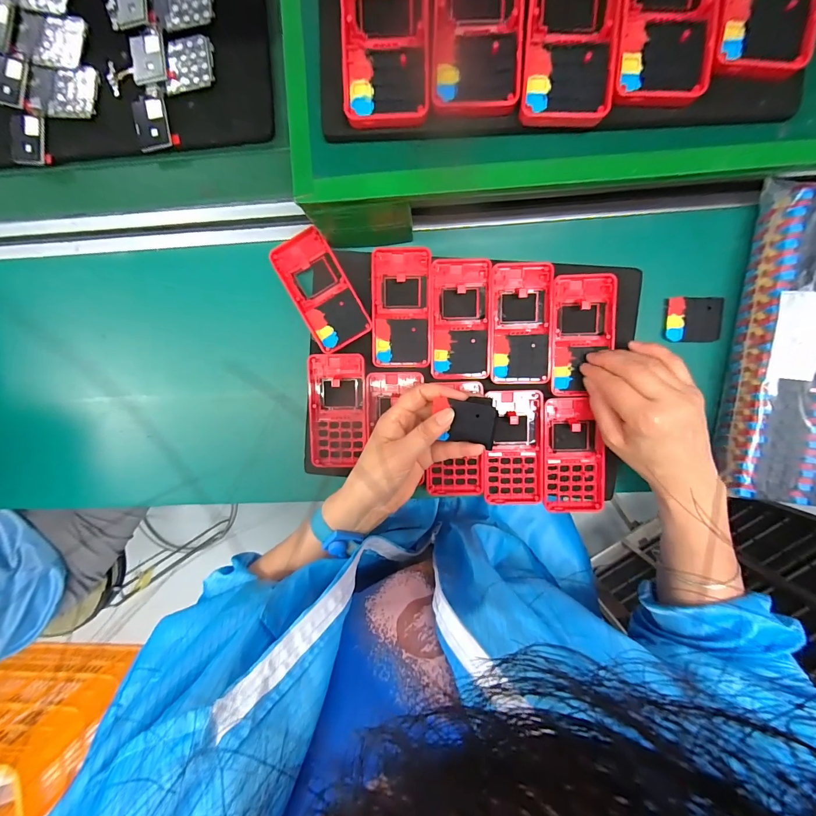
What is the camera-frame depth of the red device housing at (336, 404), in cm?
38.7
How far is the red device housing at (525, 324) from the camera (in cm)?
36.8
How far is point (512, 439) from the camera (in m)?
0.371
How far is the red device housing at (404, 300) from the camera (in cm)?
37.3
